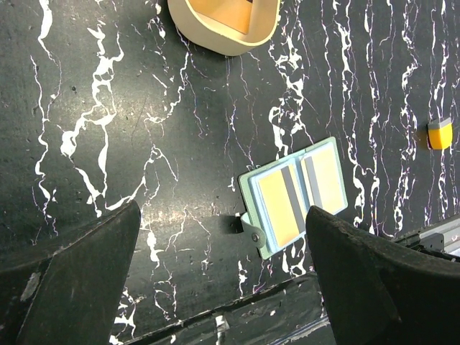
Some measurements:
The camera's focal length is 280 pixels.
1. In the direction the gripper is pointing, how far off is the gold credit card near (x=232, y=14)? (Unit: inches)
Something like 9.2 in.
